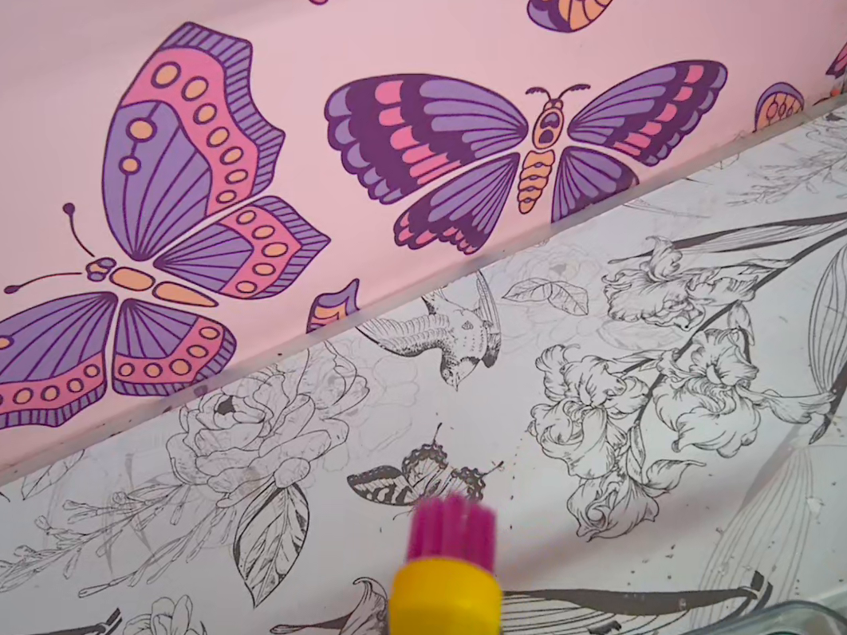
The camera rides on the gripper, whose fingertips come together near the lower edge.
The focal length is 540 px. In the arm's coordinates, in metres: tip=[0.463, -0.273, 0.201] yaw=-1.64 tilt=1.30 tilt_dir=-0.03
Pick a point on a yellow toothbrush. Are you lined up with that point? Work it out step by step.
Yellow toothbrush: at (443, 630)
Going straight down, the gripper lands at: (446, 632)
Offset right in the image ≈ 0.004 m
Offset up in the image ≈ -0.010 m
Image right, in the arm's axes = (cos(yaw), sin(yaw)) = (cos(-1.64), sin(-1.64)) = (-0.069, -0.998)
Image up, in the arm's axes = (-sin(yaw), cos(yaw)) = (0.998, -0.069)
Move = offset right × image right + offset up × image up = 0.004 × (-0.069, -0.998) + (-0.010) × (0.998, -0.069) = (-0.010, -0.003) m
Target = tip + move = (0.463, -0.273) + (-0.010, -0.003) = (0.453, -0.276) m
Length of the move = √((-0.010)² + (-0.003)²) = 0.010 m
Lined up (within 0.02 m)? 0.010 < 0.02, so yes
